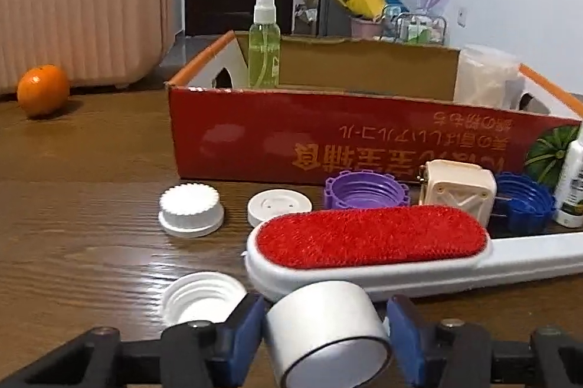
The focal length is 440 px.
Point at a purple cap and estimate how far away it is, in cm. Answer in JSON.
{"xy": [364, 189], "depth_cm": 28.0}
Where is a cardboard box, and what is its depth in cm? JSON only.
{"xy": [351, 104], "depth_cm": 28.3}
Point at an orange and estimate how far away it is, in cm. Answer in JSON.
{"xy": [42, 91], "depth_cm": 39.8}
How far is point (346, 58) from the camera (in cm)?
48.7
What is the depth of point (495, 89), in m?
0.42
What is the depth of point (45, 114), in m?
0.41
